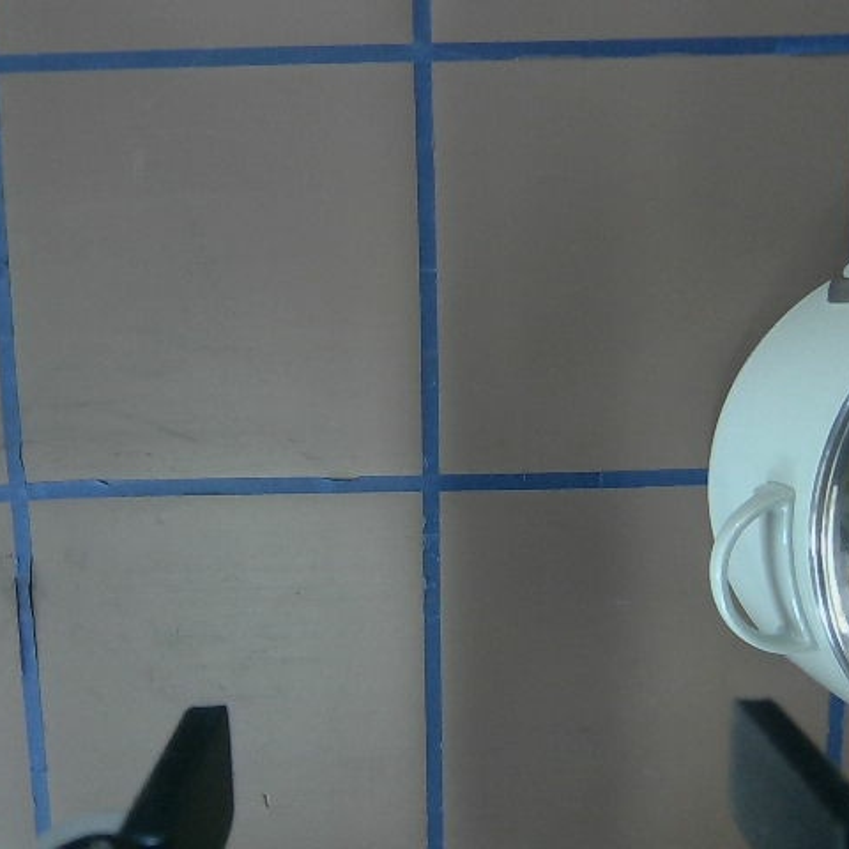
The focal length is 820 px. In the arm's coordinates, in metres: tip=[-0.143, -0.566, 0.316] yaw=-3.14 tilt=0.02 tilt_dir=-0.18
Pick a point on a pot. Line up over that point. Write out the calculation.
Pot: at (832, 420)
Spot straight below the gripper: (441, 471)
Gap right in the image: about 0.157 m
Gap up in the image: about 0.041 m
Image right, in the arm's axes = (cos(yaw), sin(yaw)) = (cos(-3.14), sin(-3.14)) = (-1.000, -0.002)
Image up, in the arm's axes = (-sin(yaw), cos(yaw)) = (0.002, -1.000)
Move = gap right * image right + gap up * image up = 0.157 * (-1.000, -0.002) + 0.041 * (0.002, -1.000) = (-0.157, -0.041) m
Target = tip + move = (-0.143, -0.566) + (-0.157, -0.041) = (-0.300, -0.607) m
Length of the move = sqrt((-0.157)^2 + (-0.041)^2) = 0.162 m
Already lined up (within 0.02 m)? 0.162 >= 0.02, so no
